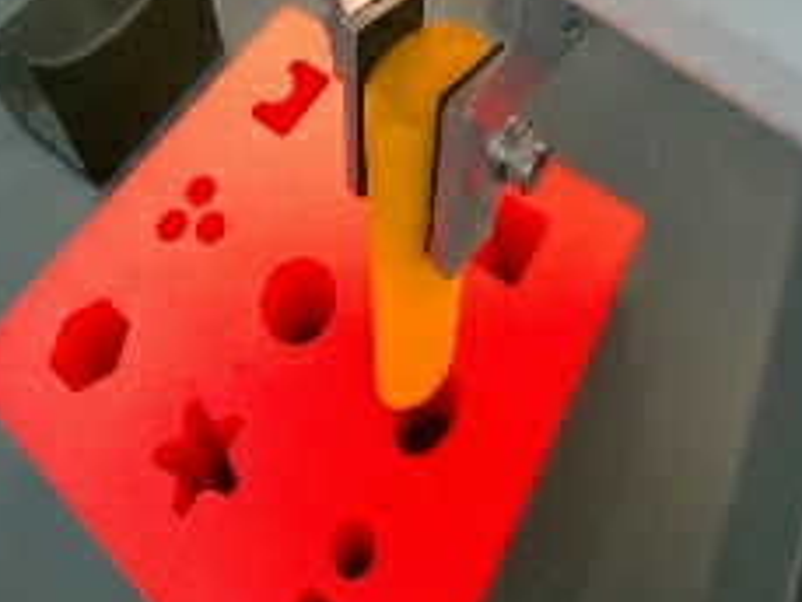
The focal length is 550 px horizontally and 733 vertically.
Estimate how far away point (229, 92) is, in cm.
30.6
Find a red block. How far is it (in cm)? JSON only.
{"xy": [327, 554], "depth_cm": 20.6}
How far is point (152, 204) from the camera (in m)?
0.276
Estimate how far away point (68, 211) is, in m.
0.343
